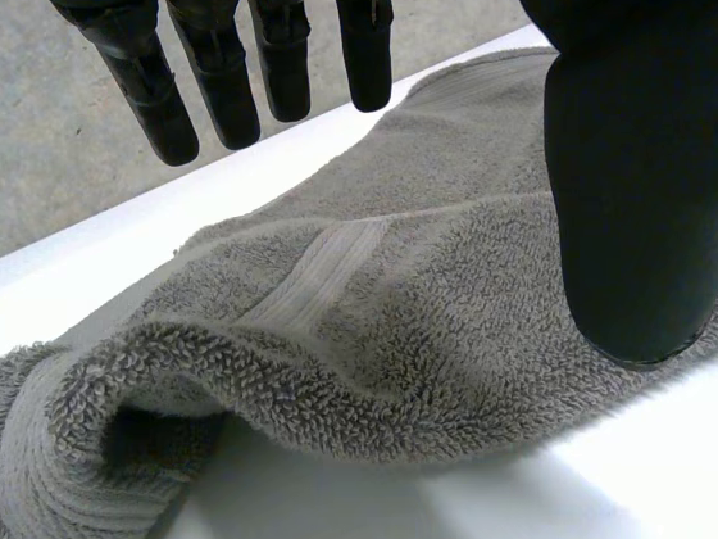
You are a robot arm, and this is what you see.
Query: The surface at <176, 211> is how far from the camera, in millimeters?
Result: Approx. 539 mm.
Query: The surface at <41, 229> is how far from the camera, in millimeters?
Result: Approx. 636 mm.
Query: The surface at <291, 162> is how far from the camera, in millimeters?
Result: Approx. 576 mm.
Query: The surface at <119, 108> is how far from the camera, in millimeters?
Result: Approx. 633 mm.
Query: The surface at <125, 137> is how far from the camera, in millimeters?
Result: Approx. 646 mm.
